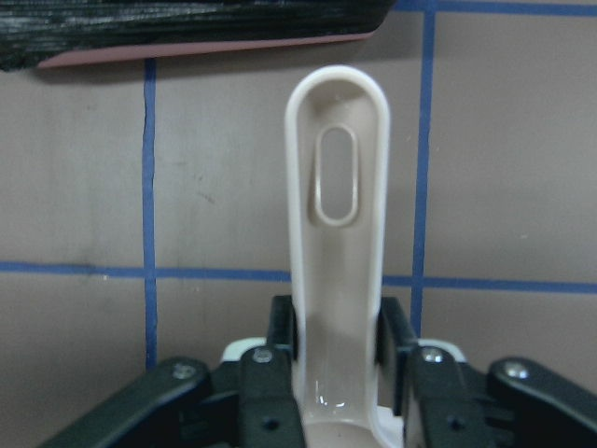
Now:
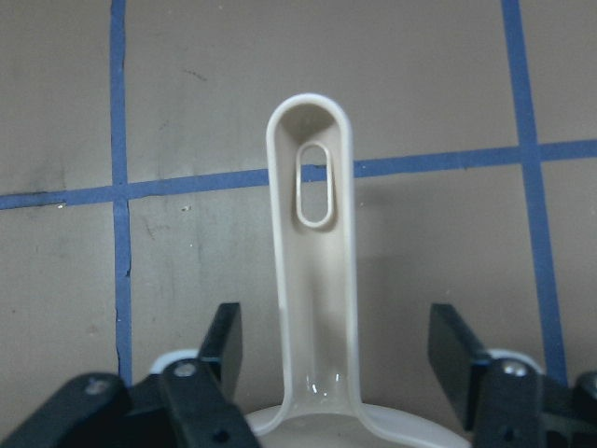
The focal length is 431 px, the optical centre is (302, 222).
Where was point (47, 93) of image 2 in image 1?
[93, 192]
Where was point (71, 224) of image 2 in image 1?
[113, 290]
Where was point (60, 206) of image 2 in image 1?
[104, 277]
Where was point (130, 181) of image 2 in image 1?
[157, 266]
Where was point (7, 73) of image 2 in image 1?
[59, 170]
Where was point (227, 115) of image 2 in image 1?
[228, 230]
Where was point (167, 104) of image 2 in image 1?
[186, 215]
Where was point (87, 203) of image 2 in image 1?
[125, 277]
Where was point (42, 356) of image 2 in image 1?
[94, 375]
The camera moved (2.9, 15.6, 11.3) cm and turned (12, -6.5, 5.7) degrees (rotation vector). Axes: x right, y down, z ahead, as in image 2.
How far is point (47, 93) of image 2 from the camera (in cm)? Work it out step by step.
Match in image 1: (93, 192)
Lens distortion: small
Corrected for the turn = (93, 192) rotated by (-12, 6.5, -5.7) degrees = (151, 300)
Parallax in y = 300 - 93 = 207 px
Pixels from centre = 300 - 222 = 78 px
Depth = (focal length * move down - pixels from centre * move ahead) / parallax = (431 * 15.6 - 78 * 11.3) / 207 = (6723.6 - 881.4) / 207 = 5842.2 / 207 = 28.2 cm
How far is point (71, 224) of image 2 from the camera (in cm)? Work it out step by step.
Match in image 1: (113, 290)
Lens distortion: small
Corrected for the turn = (113, 290) rotated by (-12, 6.5, -5.7) degrees = (172, 399)
Parallax in y = 399 - 224 = 175 px
Pixels from centre = 399 - 222 = 177 px
Depth = (focal length * move down - pixels from centre * move ahead) / parallax = (431 * 15.6 - 177 * 11.3) / 175 = (6723.6 - 2000.1) / 175 = 4723.5 / 175 = 27.0 cm
